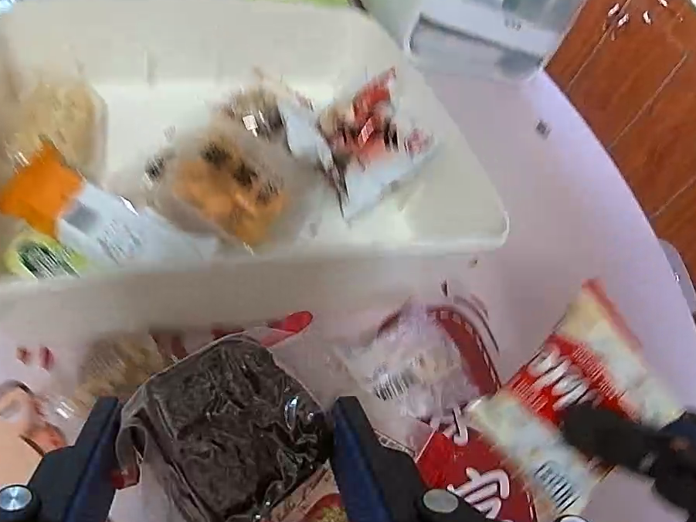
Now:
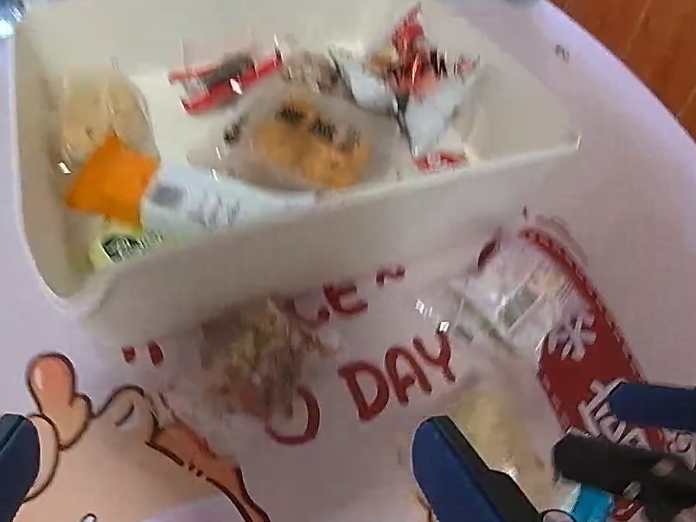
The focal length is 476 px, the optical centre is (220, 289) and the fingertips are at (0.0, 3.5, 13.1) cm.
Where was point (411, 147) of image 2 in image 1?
[341, 208]
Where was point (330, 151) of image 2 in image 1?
[246, 199]
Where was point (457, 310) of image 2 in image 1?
[334, 376]
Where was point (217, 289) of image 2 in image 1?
[109, 314]
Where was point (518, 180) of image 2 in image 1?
[433, 262]
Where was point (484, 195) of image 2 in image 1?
[396, 270]
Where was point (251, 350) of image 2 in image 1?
[120, 378]
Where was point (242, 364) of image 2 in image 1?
[110, 389]
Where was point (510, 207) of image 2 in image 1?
[427, 281]
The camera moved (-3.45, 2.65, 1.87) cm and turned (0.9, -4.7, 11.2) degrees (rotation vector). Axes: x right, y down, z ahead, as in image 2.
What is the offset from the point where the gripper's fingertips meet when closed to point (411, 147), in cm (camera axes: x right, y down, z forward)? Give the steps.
In image 1: (341, 208)
Lens distortion: too large to triangulate
Depth by eye ≈ 30.9 cm
Right of the camera ≈ 13.6 cm
Down from the camera ≈ -10.1 cm
From the fingertips = (right, down, depth) − fingertips = (13.6, -10.1, 30.9) − (0.0, 3.5, 13.1) = (13.6, -13.6, 17.8) cm
If I closed now, would that point be between the fingertips? no
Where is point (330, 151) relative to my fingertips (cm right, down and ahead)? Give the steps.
In image 1: (246, 199)
Lens distortion: too large to triangulate
Depth by eye ≈ 26.1 cm
Right of the camera ≈ 6.3 cm
Down from the camera ≈ -7.9 cm
From the fingertips = (right, down, depth) − fingertips = (6.3, -7.9, 26.1) − (0.0, 3.5, 13.1) = (6.3, -11.4, 13.0) cm
If I closed now, would that point be between the fingertips? no
